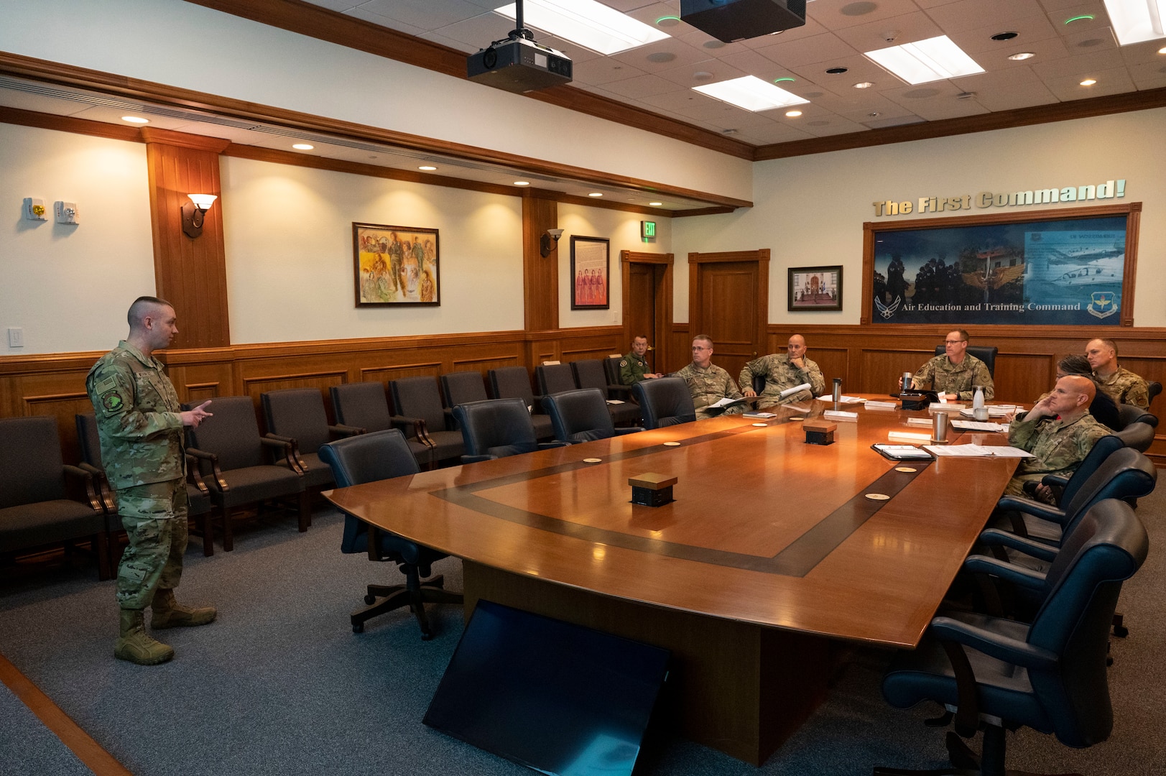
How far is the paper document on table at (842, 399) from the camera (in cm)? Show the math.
Endpoints: (816, 397), (865, 401)
Physical size ≈ 43.1 cm
Size in the image = √((865 - 816)² + (401 - 397)²) = 49 px
Focal length ≈ 750 px
Depth = focal length × physical size / size in the image = 750 × 43.1 / 49 = 659.7 cm
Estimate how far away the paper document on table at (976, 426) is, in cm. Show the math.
Endpoints: (951, 424), (1008, 427)
Physical size ≈ 38.3 cm
Size in the image = √((1008 - 951)² + (427 - 424)²) = 57 px
Depth = focal length × physical size / size in the image = 750 × 38.3 / 57 = 503.9 cm
